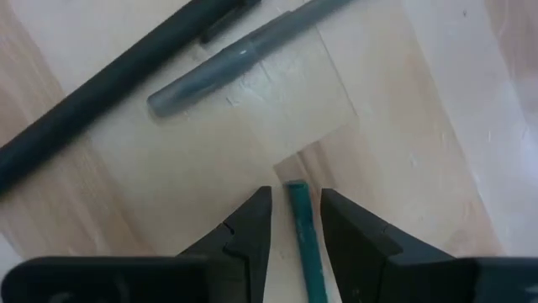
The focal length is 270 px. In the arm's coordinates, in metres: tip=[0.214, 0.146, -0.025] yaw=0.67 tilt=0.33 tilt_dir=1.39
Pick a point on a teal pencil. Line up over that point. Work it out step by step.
Teal pencil: pixel (304, 244)
Spot straight below the gripper: (296, 199)
Error right in the picture ~ -0.001 m
Error up in the picture ~ -0.014 m
Picture right, in the arm's axes = (cos(yaw), sin(yaw)) = (cos(0.67), sin(0.67)) = (0.784, 0.621)
Picture up, in the arm's axes = (-sin(yaw), cos(yaw)) = (-0.621, 0.784)
Move = error right * picture right + error up * picture up = -0.001 * (0.784, 0.621) + (-0.014) * (-0.621, 0.784) = (0.008, -0.012) m
Goal = tip + move = (0.214, 0.146) + (0.008, -0.012) = (0.222, 0.134) m
Length of the move = sqrt(0.008**2 + (-0.012)**2) = 0.014 m
Already lined up (within 0.02 m)? 0.014 < 0.02, so yes
